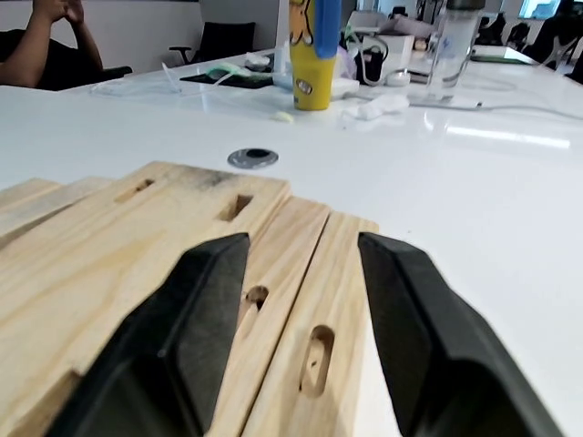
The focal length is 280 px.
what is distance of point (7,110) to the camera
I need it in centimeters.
48.9 cm
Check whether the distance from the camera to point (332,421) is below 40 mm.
no
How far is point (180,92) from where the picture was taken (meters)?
0.607 m
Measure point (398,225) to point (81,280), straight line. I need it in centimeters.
20.9 cm
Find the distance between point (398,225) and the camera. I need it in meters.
0.222 m
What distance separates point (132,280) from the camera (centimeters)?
14.0 cm
